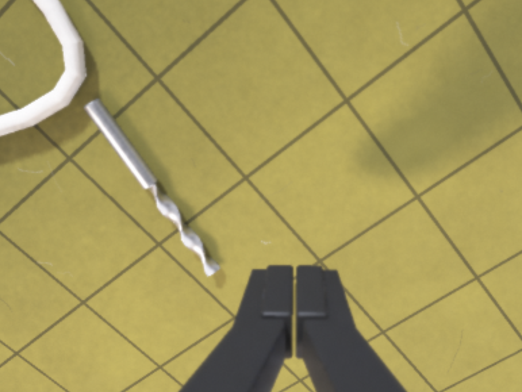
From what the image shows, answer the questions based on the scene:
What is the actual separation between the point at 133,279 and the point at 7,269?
48mm

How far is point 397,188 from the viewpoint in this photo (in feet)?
0.499

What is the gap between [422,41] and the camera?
0.133 metres

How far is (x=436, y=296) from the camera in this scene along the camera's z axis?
0.168 meters

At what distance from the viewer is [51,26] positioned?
0.443ft

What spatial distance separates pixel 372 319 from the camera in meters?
0.174

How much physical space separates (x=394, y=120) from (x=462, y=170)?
0.099 feet

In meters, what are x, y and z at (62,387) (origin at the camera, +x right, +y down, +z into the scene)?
(-0.087, 0.084, 0.200)

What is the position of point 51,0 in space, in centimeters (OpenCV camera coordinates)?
(-6.0, -5.6, 13.2)

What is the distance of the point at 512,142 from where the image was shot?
14.3 cm

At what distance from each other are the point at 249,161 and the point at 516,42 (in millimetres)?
91

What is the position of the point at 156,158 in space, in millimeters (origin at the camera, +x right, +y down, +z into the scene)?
(-35, -13, 154)

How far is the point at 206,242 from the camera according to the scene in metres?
0.166

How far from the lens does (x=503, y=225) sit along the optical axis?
0.507 ft

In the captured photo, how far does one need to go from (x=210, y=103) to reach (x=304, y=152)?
1.37 inches

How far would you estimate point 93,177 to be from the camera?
6.25 inches
